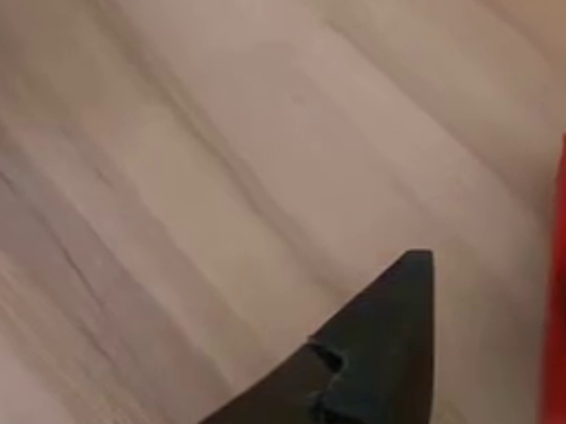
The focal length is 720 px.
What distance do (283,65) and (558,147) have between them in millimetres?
49

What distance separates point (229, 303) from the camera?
0.421 feet

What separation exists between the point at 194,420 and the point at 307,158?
4.8 centimetres

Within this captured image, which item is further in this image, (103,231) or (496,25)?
(103,231)

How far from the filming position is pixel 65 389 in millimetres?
138

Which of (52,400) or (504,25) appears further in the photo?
(52,400)

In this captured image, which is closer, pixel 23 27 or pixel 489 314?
pixel 489 314

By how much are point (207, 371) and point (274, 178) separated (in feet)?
0.113

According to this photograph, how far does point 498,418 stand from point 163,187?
0.226 feet

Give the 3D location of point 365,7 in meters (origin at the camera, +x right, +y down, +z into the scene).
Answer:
(0.014, -0.035, 0.120)

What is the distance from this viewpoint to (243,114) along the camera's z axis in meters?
0.127

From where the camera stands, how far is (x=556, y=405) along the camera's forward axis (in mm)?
103

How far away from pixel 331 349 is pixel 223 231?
0.057 meters

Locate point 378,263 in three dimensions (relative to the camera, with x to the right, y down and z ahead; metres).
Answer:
(0.016, 0.008, 0.120)

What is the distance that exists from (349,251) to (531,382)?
37 mm

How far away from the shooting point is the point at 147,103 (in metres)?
0.133

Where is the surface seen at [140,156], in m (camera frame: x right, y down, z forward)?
(-0.024, -0.010, 0.133)

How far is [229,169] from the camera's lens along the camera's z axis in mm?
128

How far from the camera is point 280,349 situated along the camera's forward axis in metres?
0.126

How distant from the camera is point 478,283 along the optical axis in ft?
0.378

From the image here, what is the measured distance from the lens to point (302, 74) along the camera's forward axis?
124 mm
